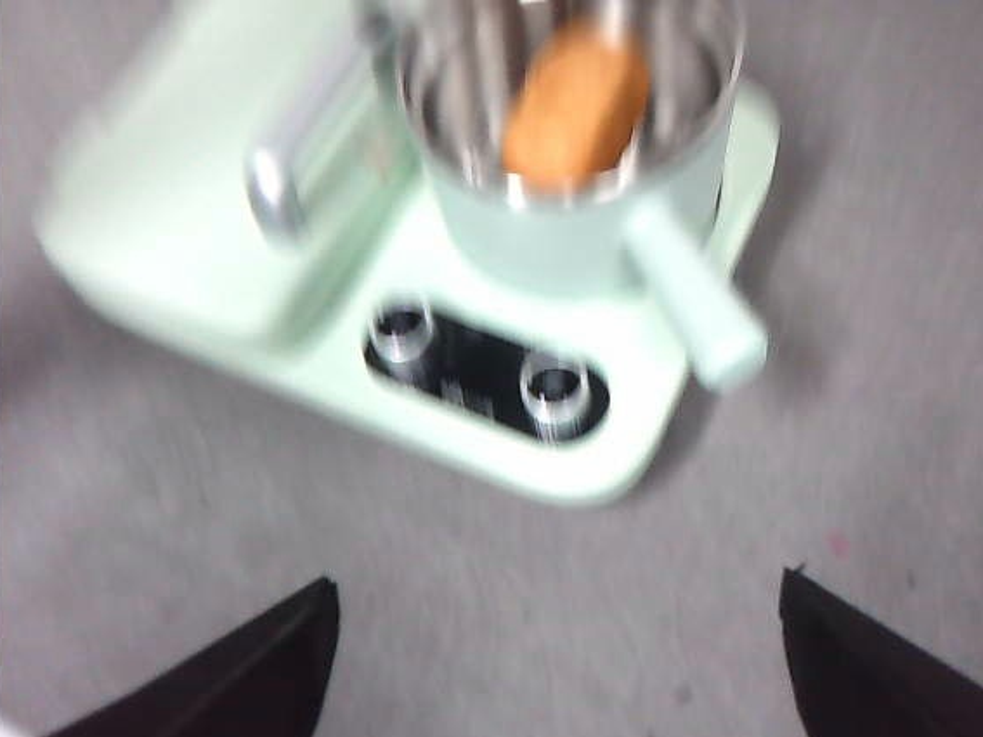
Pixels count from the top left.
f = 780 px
How far must the end effector travel sideways and vertically to aim directly at the orange-brown potato, in mm? Answer: right 10 millimeters / up 74 millimeters
Tell me whether the jaws would still fall short of the orange-brown potato once pushed 600 millimeters along their axis. Yes or no? Answer: no
